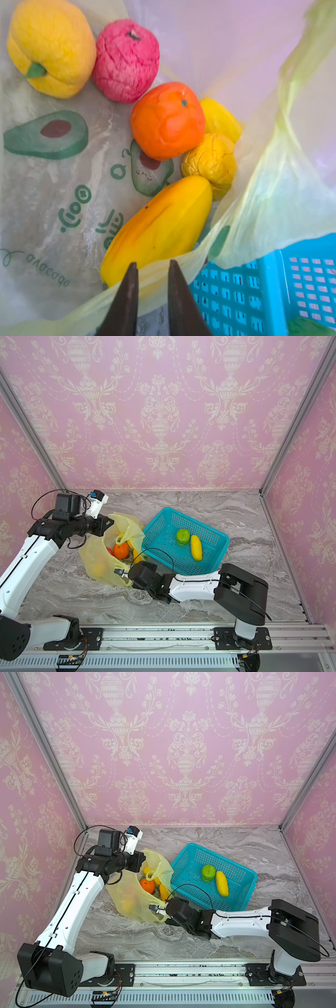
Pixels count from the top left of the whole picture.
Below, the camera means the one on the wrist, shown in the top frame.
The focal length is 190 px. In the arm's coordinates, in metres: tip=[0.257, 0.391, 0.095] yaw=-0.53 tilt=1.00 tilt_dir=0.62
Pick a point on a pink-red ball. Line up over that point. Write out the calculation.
Pink-red ball: pixel (126, 59)
Where the gripper would land: (110, 265)
Offset right in the picture ≈ -0.010 m, after correcting for the viewing angle (in raw pixels, the point is right of the landing spot)
Offset up in the picture ≈ 0.157 m
Picture right, in the arm's axes = (cos(yaw), sin(yaw)) = (cos(-0.53), sin(-0.53)) = (0.863, -0.506)
Picture up, in the arm's axes = (-sin(yaw), cos(yaw)) = (0.506, 0.863)
Move = offset right × picture right + offset up × picture up = -0.010 × (0.863, -0.506) + 0.157 × (0.506, 0.863) = (0.071, 0.141) m
Target = tip + move = (0.257, 0.391) + (0.071, 0.141) = (0.328, 0.532) m
Distance to move = √(0.071² + 0.141²) = 0.158 m
Lined up already (within 0.02 m)? 0.158 ≥ 0.02, so no
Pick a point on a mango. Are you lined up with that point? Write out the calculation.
Mango: pixel (158, 230)
Where the gripper would land: (110, 265)
Offset right in the picture ≈ 0.029 m
Offset up in the picture ≈ 0.023 m
Picture right, in the arm's axes = (cos(yaw), sin(yaw)) = (cos(-0.53), sin(-0.53)) = (0.863, -0.506)
Picture up, in the arm's axes = (-sin(yaw), cos(yaw)) = (0.506, 0.863)
Move = offset right × picture right + offset up × picture up = 0.029 × (0.863, -0.506) + 0.023 × (0.506, 0.863) = (0.037, 0.005) m
Target = tip + move = (0.257, 0.391) + (0.037, 0.005) = (0.294, 0.396) m
Distance to move = √(0.037² + 0.005²) = 0.037 m
Lined up (within 0.02 m)? 0.037 ≥ 0.02, so no
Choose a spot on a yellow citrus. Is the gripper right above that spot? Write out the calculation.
Yellow citrus: pixel (209, 166)
Where the gripper would land: (110, 265)
Offset right in the picture ≈ 0.090 m
Offset up in the picture ≈ 0.083 m
Picture right, in the arm's axes = (cos(yaw), sin(yaw)) = (cos(-0.53), sin(-0.53)) = (0.863, -0.506)
Picture up, in the arm's axes = (-sin(yaw), cos(yaw)) = (0.506, 0.863)
Move = offset right × picture right + offset up × picture up = 0.090 × (0.863, -0.506) + 0.083 × (0.506, 0.863) = (0.120, 0.026) m
Target = tip + move = (0.257, 0.391) + (0.120, 0.026) = (0.377, 0.417) m
Distance to move = √(0.120² + 0.026²) = 0.123 m
Lined up (within 0.02 m)? 0.123 ≥ 0.02, so no
